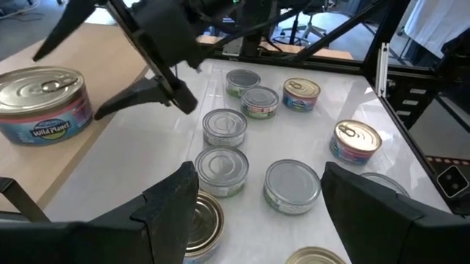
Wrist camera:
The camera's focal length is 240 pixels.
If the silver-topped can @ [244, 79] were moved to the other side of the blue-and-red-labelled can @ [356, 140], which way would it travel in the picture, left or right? Right
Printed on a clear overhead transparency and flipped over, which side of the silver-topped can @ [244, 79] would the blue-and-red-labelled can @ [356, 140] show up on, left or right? Left
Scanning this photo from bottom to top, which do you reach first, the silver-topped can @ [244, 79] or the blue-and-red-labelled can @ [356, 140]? The blue-and-red-labelled can
